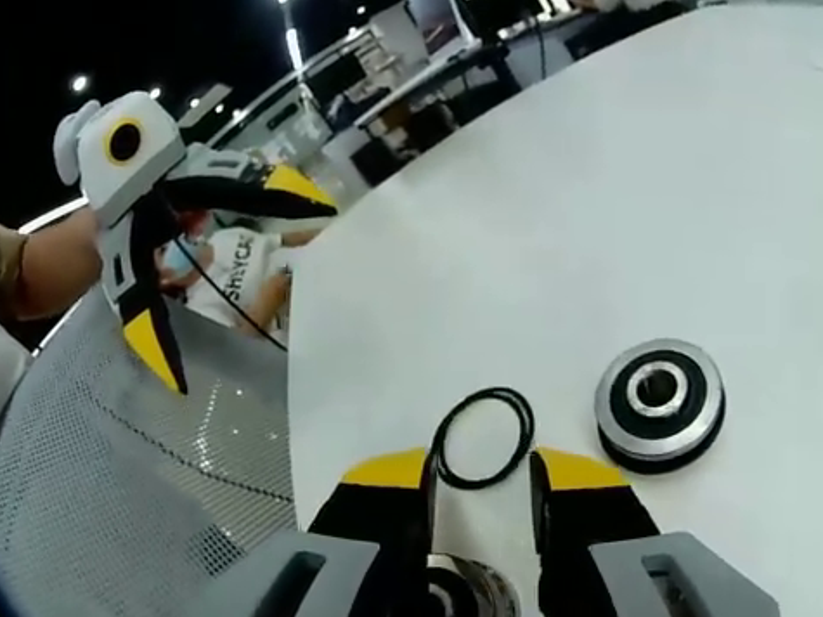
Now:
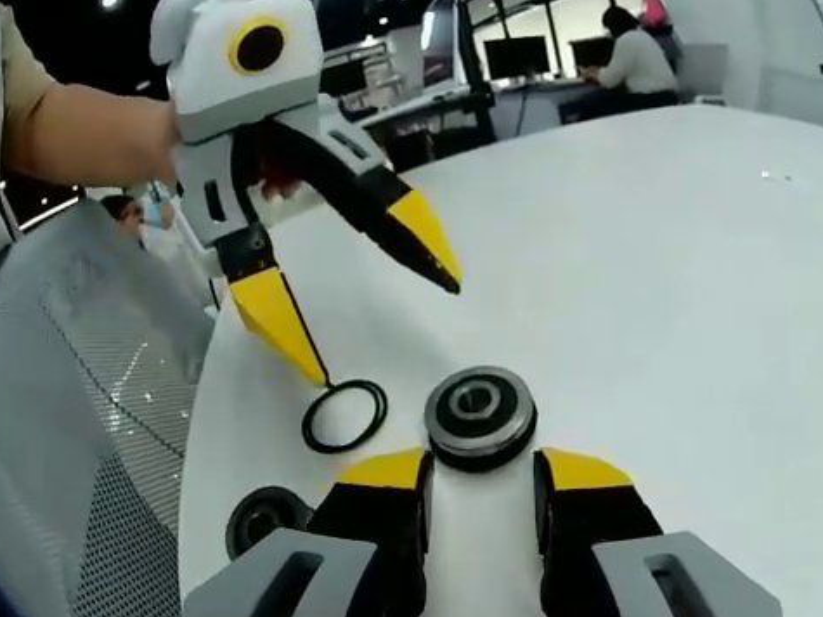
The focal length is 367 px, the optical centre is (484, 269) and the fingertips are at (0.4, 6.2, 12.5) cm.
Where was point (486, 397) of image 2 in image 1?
[670, 382]
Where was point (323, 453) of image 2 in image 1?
[471, 490]
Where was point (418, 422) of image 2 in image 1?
[578, 424]
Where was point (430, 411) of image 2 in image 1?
[602, 409]
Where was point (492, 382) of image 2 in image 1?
[670, 361]
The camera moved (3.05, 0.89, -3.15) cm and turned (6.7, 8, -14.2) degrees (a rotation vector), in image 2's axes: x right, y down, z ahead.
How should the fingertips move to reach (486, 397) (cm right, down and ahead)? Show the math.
Match in image 1: (670, 382)
Lens distortion: too large to triangulate
Estimated depth ≈ 13.5 cm
Right of the camera ≈ 0.1 cm
Down from the camera ≈ 4.9 cm
Offset = (right, down, depth) − fingertips = (0.1, 4.9, 13.5) − (0.4, 6.2, 12.5) = (-0.3, -1.3, 1.0) cm
Between the fingers? maybe
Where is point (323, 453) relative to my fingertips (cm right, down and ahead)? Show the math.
Match in image 1: (471, 490)
Lens distortion: large, but it has little effect on this depth
With the camera's turn undone = (471, 490) rotated by (-6.7, -8, 14.2) degrees = (350, 542)
Parallax in y = 542 − 453 = 89 px
Pixels from centre = 542 − 269 = 273 px
Depth = (focal length × move down − pixels from centre × move ahead) / parallax = (367 × 0.89 − 273 × (-3.15)) / 89 = (326.63 − (-859.95)) / 89 = 1186.58 / 89 = 13.3 cm
Right of the camera ≈ -6.9 cm
Down from the camera ≈ 7.9 cm
Offset = (right, down, depth) − fingertips = (-6.9, 7.9, 13.3) − (0.4, 6.2, 12.5) = (-7.3, 1.7, 0.8) cm
Between the fingers? no
